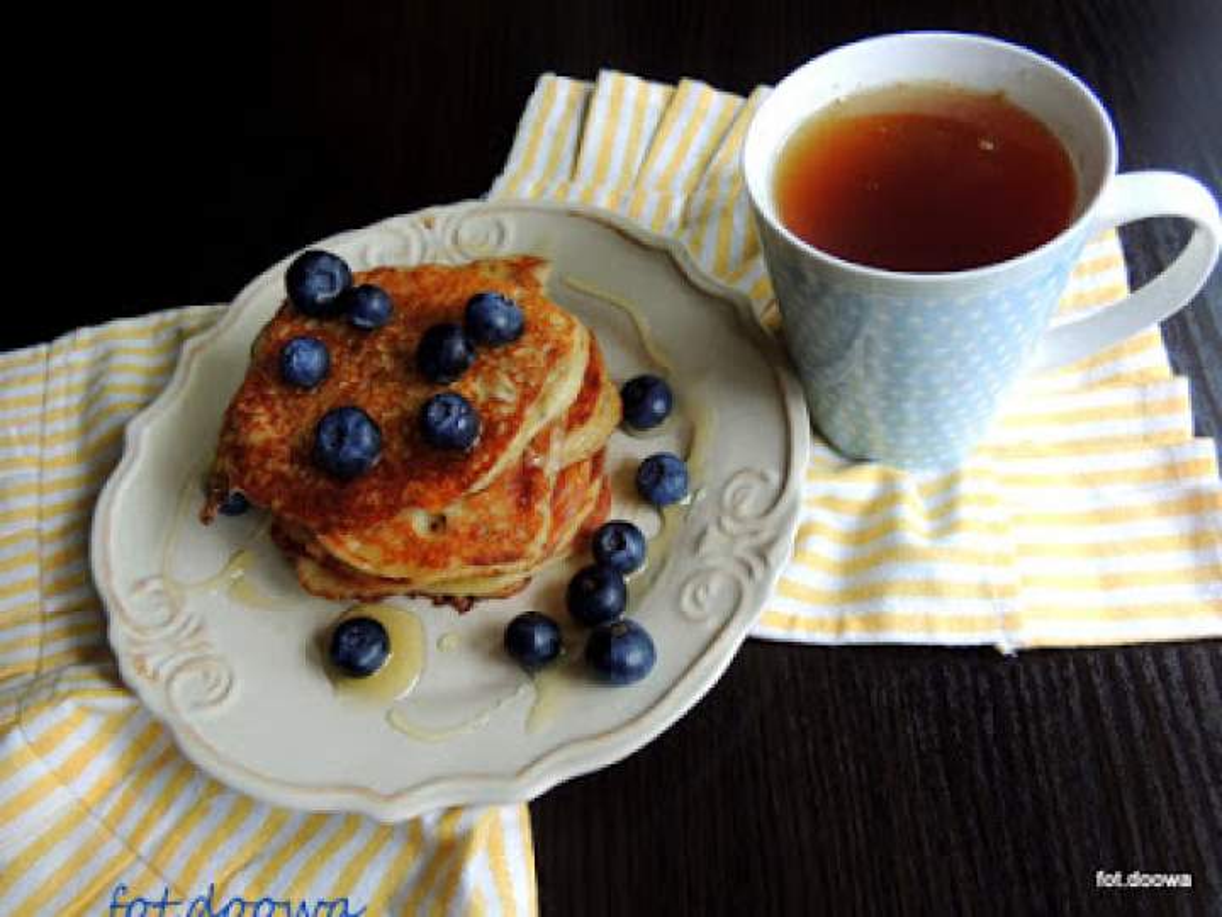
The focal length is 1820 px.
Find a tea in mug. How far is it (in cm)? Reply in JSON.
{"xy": [924, 180], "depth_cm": 48.9}
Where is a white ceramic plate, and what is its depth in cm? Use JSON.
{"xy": [469, 693], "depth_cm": 48.3}
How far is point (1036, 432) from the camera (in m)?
0.53
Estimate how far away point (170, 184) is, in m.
0.65
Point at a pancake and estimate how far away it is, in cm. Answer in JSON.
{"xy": [396, 399], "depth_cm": 49.7}
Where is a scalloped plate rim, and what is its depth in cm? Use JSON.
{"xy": [564, 754], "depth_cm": 46.1}
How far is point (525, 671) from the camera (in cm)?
48.5
